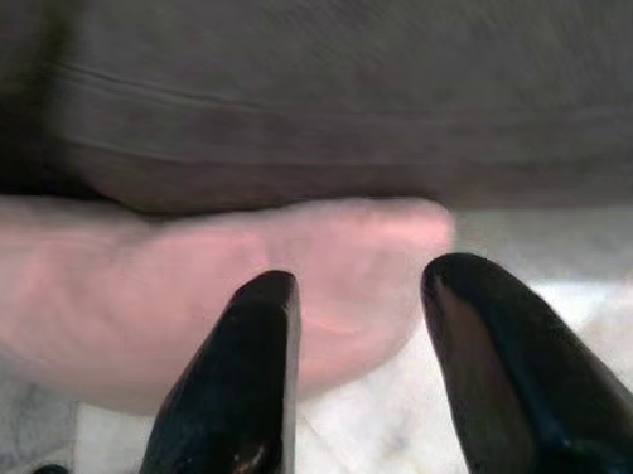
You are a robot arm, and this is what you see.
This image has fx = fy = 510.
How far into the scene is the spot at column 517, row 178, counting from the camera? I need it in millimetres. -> 359 mm
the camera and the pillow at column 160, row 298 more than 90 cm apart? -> no
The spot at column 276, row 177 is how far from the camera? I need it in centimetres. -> 31.7 cm
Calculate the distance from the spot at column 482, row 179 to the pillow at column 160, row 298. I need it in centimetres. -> 23.7 cm
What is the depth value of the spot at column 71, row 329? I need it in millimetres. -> 351 mm
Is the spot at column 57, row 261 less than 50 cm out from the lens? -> yes
